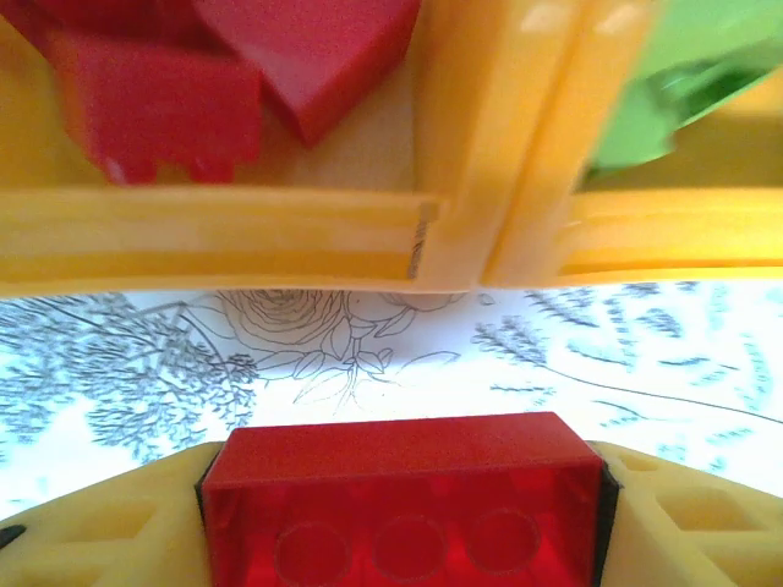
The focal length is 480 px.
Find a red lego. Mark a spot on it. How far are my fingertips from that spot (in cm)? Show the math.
Where the fingertips would meet: pixel (404, 468), depth ≈ 9.4 cm
Red lego: pixel (455, 502), depth ≈ 7.1 cm
Ahead = object depth − fingertip depth = 7.1 − 9.4 = -2.3 cm
Right of the fingertips ≈ 0.7 cm
Down from the fingertips ≈ -0.3 cm
Straight-line distance = √(ahead² + right² + down²) = √((-2.3)² + 0.7² + (-0.3)²) = 2.4 cm
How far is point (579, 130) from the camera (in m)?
0.075
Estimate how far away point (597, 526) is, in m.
0.073
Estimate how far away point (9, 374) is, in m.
0.130
